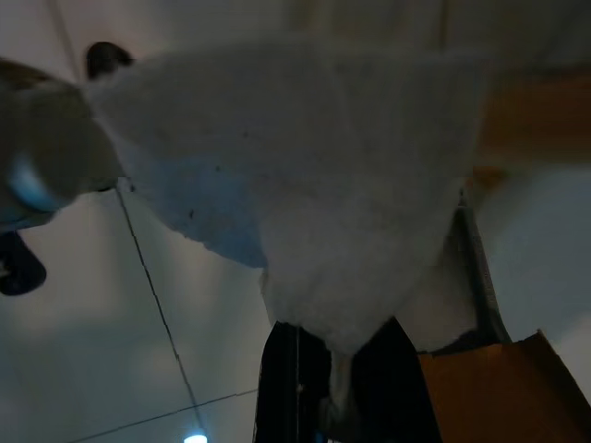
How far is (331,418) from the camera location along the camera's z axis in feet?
0.220

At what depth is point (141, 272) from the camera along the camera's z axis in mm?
652

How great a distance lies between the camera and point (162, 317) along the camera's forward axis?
2.242ft

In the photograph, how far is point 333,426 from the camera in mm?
68

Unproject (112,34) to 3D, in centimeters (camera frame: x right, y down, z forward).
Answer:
(-24.6, -24.3, 50.3)

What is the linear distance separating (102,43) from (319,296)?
1.842 ft

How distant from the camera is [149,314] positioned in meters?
0.695

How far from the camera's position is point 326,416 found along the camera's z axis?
68 mm

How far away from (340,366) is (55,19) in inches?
23.32

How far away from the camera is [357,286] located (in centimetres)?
6.9

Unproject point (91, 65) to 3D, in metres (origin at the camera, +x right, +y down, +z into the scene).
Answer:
(-0.274, -0.201, 0.504)

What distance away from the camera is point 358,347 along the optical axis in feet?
0.229

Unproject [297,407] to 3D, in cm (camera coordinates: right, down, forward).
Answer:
(0.0, 3.3, 6.4)

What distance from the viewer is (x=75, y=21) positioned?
48.9 centimetres
